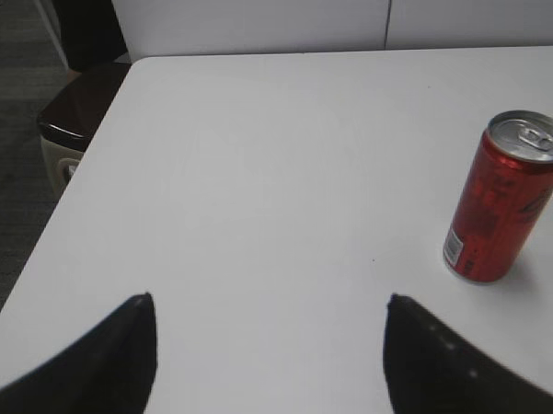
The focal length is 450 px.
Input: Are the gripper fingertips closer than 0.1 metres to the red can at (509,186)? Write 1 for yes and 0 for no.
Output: 0
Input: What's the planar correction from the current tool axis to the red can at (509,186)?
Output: right: 0.166 metres, then down: 0.023 metres
